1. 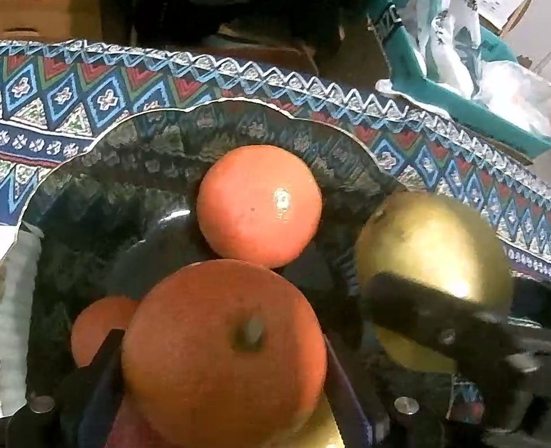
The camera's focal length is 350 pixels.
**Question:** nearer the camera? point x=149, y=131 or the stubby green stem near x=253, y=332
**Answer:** the stubby green stem near x=253, y=332

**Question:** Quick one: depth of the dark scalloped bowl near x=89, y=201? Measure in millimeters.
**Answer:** approx. 193mm

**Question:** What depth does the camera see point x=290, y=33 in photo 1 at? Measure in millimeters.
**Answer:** approx. 656mm

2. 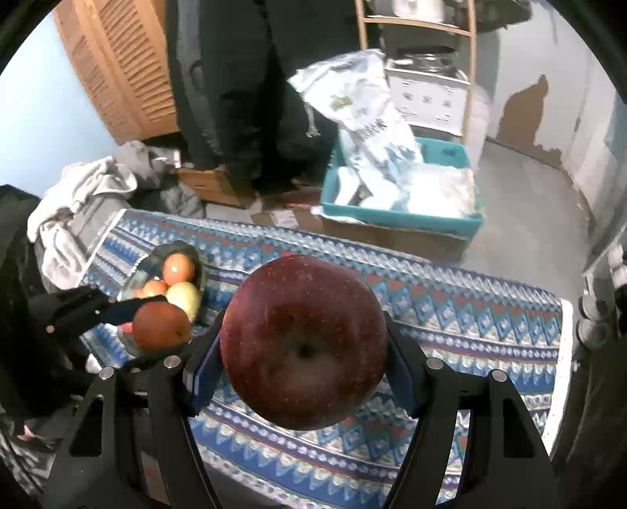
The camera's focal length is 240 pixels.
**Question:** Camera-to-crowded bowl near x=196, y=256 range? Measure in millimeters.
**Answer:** approx. 405mm

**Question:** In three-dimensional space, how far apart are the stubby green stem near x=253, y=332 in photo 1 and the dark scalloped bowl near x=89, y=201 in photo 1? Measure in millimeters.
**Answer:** approx. 161mm

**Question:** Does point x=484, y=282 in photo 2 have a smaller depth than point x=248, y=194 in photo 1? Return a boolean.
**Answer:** false

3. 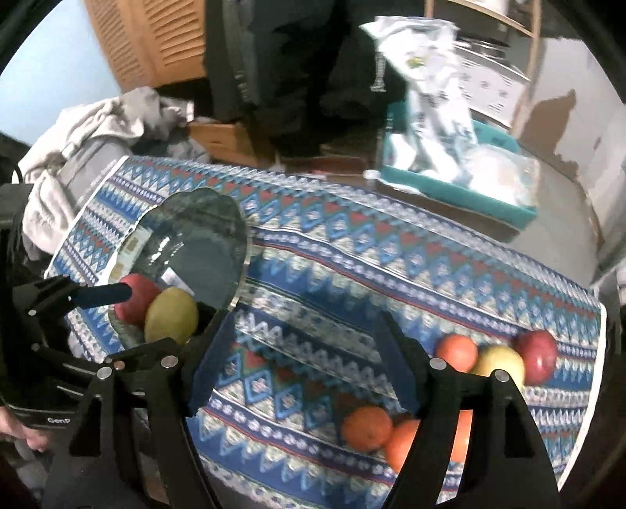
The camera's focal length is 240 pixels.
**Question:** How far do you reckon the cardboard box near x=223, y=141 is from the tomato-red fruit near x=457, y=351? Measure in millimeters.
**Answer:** approx. 931mm

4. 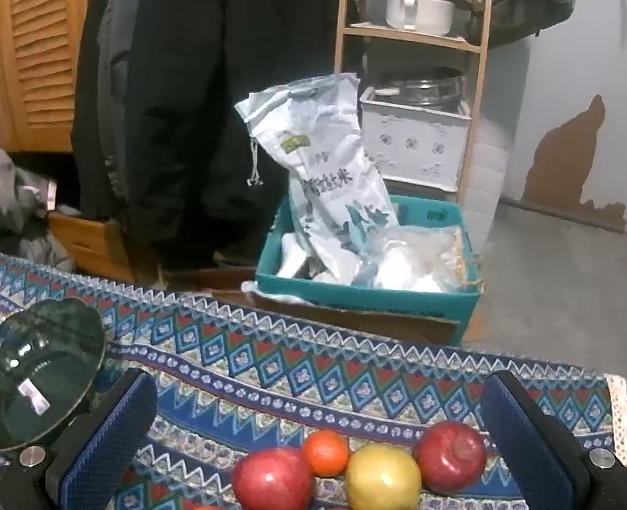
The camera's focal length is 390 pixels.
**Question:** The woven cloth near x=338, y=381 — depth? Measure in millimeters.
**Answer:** approx. 421mm

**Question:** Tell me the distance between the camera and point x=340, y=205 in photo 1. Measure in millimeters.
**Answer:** approx. 216mm

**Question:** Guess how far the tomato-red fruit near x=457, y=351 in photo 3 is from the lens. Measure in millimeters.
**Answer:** approx. 194mm

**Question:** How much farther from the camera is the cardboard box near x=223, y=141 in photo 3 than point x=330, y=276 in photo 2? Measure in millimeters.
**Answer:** 725mm

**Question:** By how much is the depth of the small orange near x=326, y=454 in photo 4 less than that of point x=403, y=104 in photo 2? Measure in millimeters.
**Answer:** 191mm

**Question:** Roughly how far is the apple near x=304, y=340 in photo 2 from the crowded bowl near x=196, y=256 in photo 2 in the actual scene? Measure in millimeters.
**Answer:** approx. 380mm

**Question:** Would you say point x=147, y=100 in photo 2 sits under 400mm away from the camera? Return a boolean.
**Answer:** false

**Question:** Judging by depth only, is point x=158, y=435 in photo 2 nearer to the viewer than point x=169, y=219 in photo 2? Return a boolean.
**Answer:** true

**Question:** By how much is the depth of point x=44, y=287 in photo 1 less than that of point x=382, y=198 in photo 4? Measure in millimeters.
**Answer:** 555mm

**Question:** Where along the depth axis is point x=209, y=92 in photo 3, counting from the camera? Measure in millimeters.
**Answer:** approx. 795mm

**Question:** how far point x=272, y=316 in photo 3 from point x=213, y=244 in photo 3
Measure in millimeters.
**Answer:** approx. 147mm

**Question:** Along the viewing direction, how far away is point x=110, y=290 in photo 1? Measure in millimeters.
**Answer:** approx. 185mm

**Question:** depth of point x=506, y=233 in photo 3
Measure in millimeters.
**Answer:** approx. 368mm

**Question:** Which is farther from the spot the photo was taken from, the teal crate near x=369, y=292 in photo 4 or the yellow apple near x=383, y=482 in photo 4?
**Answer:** the teal crate

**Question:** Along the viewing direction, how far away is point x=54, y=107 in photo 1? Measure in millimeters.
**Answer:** approx. 203mm

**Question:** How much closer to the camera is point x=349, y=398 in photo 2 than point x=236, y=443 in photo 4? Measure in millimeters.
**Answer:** 284mm

